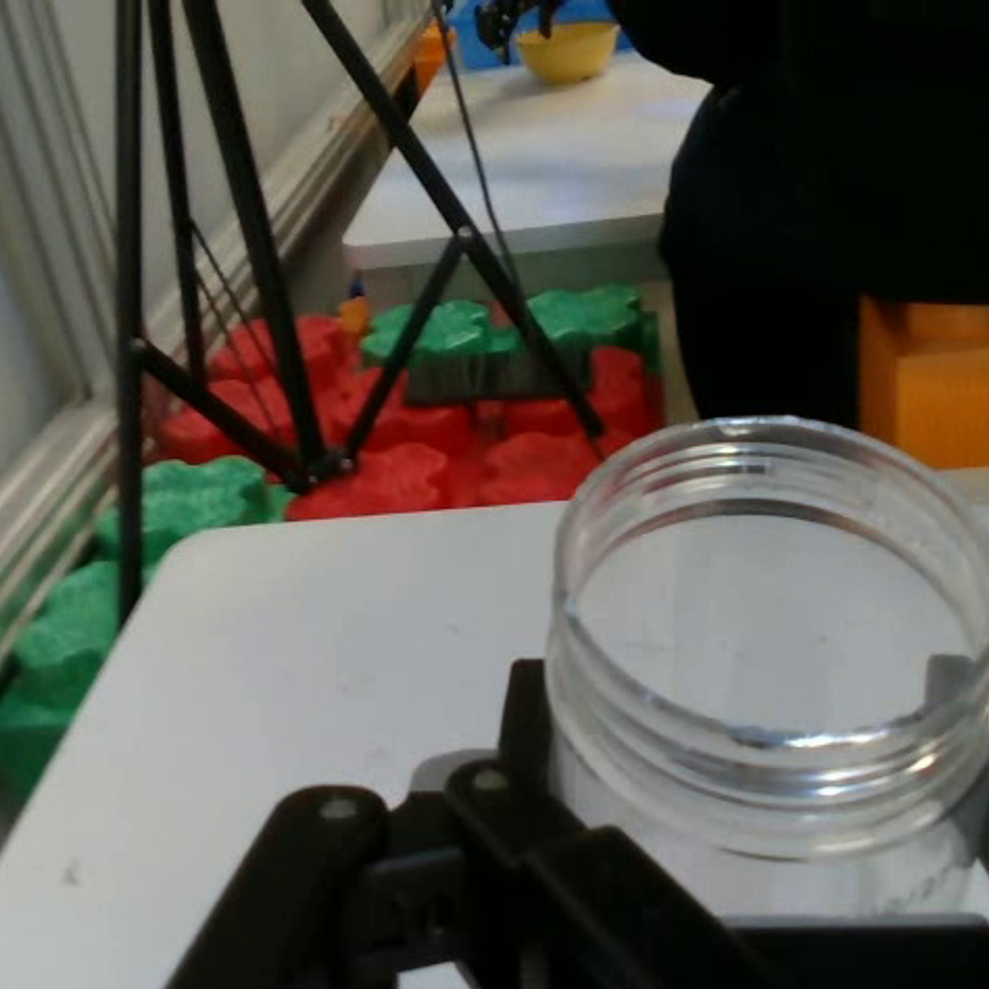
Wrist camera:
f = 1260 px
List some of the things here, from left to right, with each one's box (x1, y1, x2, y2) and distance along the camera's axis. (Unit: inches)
green plastic block: [96, 457, 284, 568]; 38.0 in
black tripod: [117, 0, 603, 620]; 37.3 in
red plastic block: [156, 378, 336, 465]; 41.8 in
red plastic block: [209, 315, 351, 392]; 47.1 in
red plastic block: [286, 442, 451, 522]; 37.6 in
green plastic block: [361, 300, 490, 365]; 47.2 in
red plastic block: [478, 432, 634, 505]; 37.2 in
yellow bowl: [517, 21, 620, 86]; 70.1 in
green plastic block: [530, 284, 643, 351]; 46.3 in

